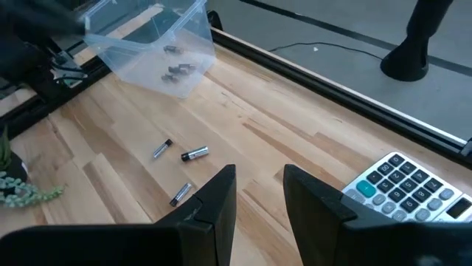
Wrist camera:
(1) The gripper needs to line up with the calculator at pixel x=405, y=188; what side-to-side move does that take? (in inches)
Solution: 8.1 to the right
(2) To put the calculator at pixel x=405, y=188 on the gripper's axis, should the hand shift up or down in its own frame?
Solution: down
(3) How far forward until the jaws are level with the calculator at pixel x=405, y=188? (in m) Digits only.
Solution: 0.171
